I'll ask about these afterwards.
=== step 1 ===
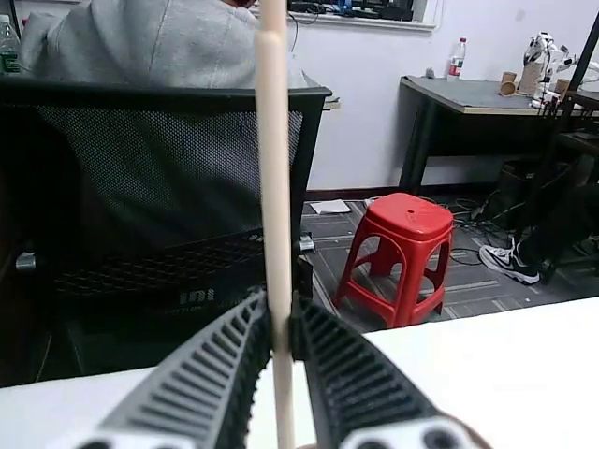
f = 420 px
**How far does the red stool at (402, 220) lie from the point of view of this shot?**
Close to 1.42 m.

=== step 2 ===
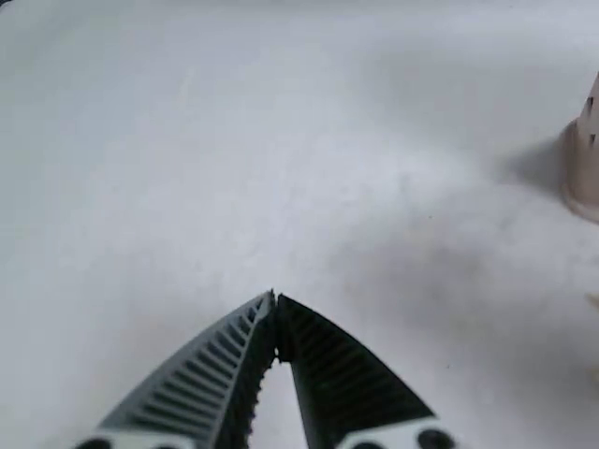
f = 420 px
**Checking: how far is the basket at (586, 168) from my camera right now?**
The basket at (586, 168) sits about 0.18 m away.

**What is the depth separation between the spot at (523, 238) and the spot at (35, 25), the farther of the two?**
Just about 0.15 m.

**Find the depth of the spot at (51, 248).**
Roughly 0.23 m.

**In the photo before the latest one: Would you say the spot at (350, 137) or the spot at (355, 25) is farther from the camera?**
Farther: the spot at (350, 137)

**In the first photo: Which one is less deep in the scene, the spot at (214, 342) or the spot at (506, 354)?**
Going with the spot at (214, 342).

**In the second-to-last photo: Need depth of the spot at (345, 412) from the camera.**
About 0.09 m from the camera.

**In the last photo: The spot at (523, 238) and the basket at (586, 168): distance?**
Roughly 0.04 m.

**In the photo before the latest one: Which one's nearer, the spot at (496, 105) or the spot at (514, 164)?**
I'd say the spot at (496, 105).

